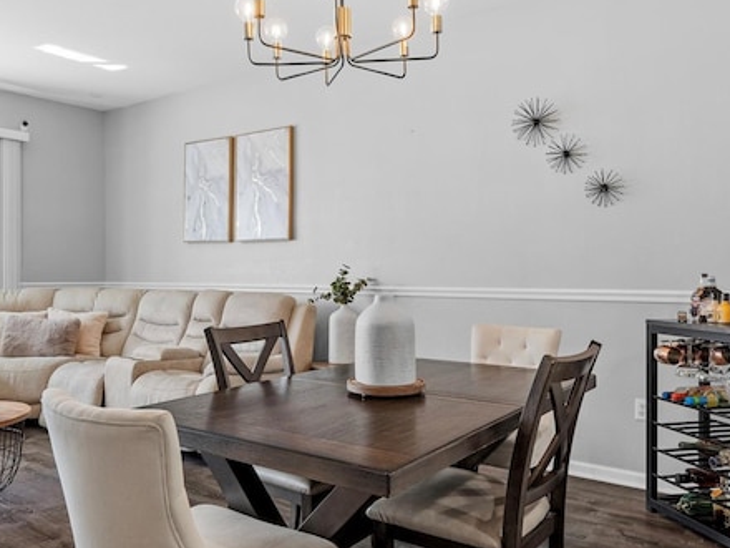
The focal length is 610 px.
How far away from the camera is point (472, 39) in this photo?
3.75m

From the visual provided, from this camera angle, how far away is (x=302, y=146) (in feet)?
14.8

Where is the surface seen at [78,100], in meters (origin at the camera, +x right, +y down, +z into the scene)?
(-2.61, -1.58, 5.51)

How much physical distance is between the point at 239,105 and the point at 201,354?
6.67ft

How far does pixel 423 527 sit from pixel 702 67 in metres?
2.65

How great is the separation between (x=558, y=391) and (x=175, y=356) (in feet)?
9.60

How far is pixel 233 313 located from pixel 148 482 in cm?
317

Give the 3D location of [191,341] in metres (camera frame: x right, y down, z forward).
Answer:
(-1.25, 0.49, 4.38)

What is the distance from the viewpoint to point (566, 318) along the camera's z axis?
3.42 meters

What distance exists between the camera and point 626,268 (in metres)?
3.25

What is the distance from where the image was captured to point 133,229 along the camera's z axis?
18.6ft

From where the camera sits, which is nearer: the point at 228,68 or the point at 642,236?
the point at 642,236

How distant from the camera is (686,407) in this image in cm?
300

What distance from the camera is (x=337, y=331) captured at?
387cm

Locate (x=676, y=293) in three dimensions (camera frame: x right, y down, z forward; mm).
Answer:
(1543, 96, 3099)

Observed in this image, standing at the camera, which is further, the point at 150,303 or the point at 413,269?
the point at 150,303

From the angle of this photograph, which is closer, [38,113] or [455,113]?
[455,113]

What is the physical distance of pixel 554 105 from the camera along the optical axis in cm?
346

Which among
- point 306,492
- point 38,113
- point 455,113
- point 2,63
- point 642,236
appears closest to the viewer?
point 306,492

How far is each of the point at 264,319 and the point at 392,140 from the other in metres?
1.45

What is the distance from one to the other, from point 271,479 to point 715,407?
1.91 meters

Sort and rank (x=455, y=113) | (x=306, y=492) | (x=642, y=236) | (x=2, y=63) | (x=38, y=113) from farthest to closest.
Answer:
(x=38, y=113) → (x=2, y=63) → (x=455, y=113) → (x=642, y=236) → (x=306, y=492)

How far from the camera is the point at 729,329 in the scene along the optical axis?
2.46 metres
